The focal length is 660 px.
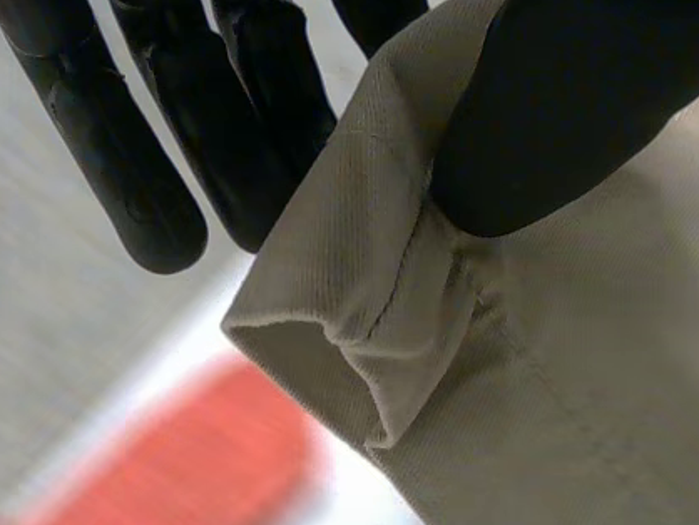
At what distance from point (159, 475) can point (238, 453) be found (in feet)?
0.149

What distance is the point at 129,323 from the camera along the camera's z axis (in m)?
0.660

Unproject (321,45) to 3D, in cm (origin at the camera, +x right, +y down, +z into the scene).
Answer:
(-3.0, -23.8, 71.8)

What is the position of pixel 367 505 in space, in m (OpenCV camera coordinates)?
(0.009, 0.123, 0.332)

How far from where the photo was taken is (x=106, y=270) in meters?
0.642

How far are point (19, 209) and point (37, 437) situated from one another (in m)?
0.222

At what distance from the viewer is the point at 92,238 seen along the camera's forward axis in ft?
2.074

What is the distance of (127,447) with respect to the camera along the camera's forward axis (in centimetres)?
39.5

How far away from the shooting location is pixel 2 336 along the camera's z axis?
1.987 ft

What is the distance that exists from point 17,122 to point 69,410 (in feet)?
0.918

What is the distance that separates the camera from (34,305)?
61.5cm

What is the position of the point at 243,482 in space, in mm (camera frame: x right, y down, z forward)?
(-58, 119, 355)

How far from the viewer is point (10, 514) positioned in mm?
629

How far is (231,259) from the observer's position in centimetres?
70.3

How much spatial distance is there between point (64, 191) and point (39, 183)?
23 millimetres

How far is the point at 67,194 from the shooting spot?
2.022 ft
